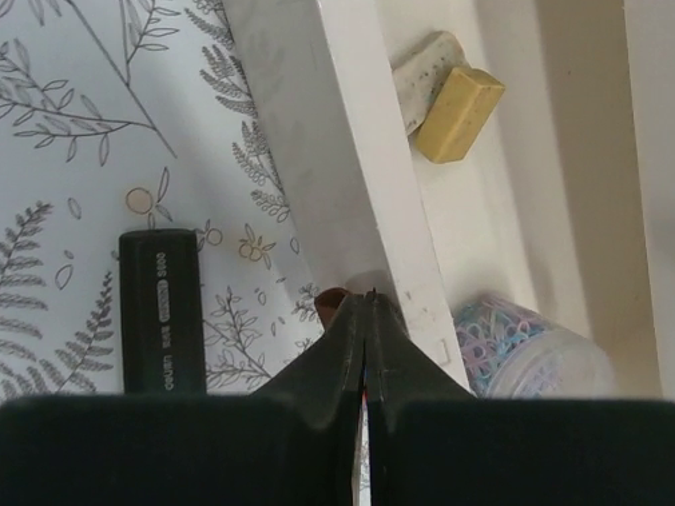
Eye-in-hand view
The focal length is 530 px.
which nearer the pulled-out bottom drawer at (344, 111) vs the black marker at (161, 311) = the pulled-out bottom drawer
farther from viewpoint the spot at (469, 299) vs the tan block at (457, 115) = the spot at (469, 299)
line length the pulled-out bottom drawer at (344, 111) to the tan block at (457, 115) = 0.092 meters
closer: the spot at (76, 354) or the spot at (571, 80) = the spot at (76, 354)
